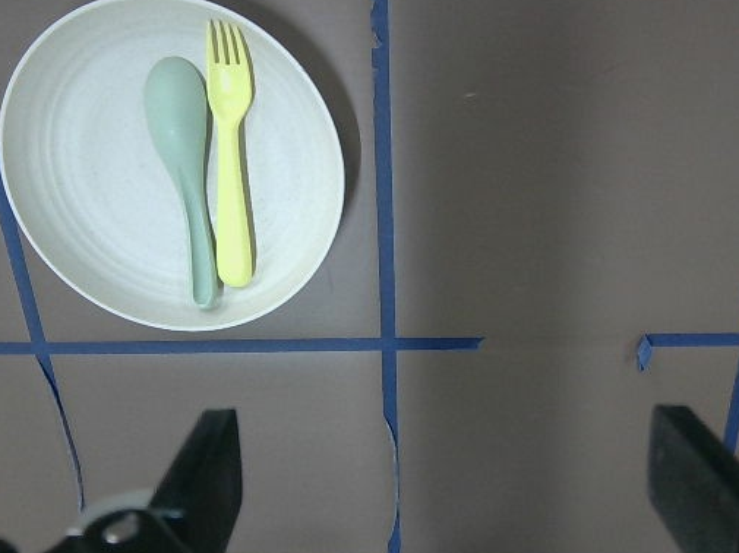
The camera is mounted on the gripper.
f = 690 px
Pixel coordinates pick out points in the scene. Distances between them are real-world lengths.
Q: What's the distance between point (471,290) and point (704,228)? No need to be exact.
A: Around 15 cm
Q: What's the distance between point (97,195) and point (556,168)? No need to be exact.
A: Around 28 cm
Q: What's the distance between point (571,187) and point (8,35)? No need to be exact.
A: Around 34 cm
